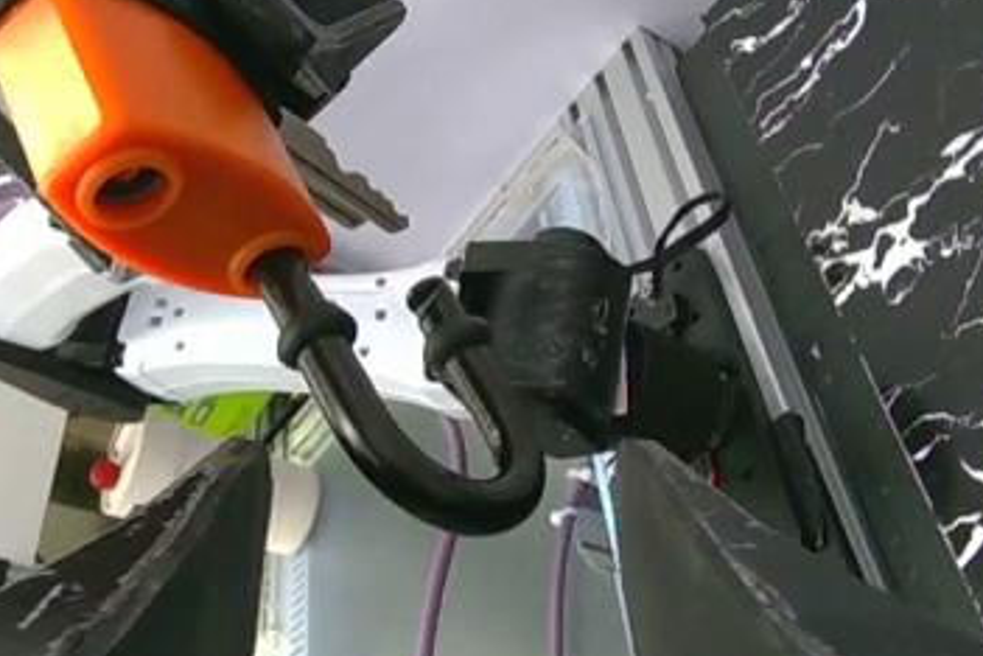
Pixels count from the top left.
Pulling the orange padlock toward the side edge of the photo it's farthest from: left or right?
right
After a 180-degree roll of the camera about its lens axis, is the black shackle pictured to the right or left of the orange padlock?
left
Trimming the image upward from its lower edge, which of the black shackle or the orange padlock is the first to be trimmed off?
the black shackle
